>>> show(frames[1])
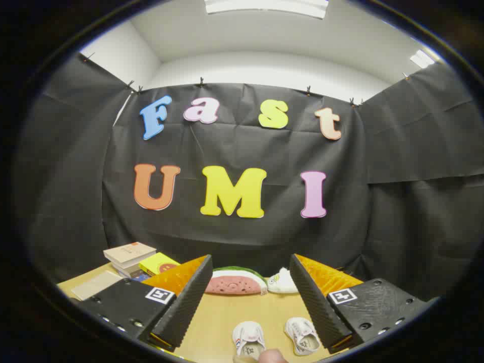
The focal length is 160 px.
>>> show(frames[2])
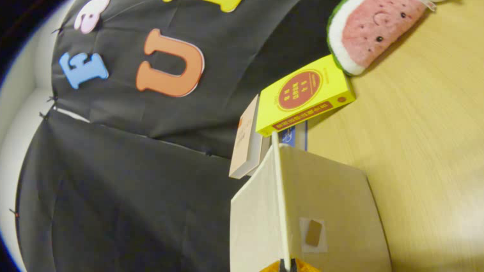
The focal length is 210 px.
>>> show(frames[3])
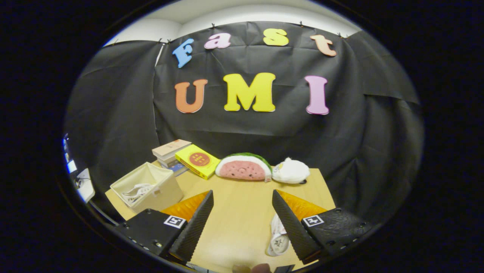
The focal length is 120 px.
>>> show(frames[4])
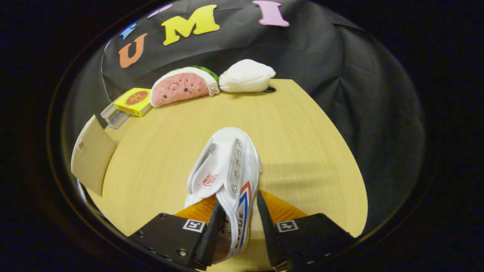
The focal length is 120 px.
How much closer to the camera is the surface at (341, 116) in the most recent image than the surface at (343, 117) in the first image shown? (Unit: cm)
33.3 cm.

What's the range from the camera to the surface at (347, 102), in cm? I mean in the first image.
92.3 cm.

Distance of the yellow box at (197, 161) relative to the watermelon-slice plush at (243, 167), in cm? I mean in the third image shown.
27.4 cm.

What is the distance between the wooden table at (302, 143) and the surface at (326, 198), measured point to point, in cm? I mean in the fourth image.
12.5 cm.

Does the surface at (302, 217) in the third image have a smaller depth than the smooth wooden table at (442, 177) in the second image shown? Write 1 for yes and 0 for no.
1

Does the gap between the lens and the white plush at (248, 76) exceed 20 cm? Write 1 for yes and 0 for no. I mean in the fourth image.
1

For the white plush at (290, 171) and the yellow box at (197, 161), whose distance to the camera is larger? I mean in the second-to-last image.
The yellow box.

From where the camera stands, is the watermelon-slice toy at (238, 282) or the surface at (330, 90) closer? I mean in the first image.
The watermelon-slice toy at (238, 282).

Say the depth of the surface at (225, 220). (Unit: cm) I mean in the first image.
85.0 cm.

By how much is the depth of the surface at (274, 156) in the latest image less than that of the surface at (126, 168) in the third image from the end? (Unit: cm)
73.7 cm.

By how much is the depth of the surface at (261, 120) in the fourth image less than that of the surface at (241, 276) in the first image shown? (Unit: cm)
25.9 cm.

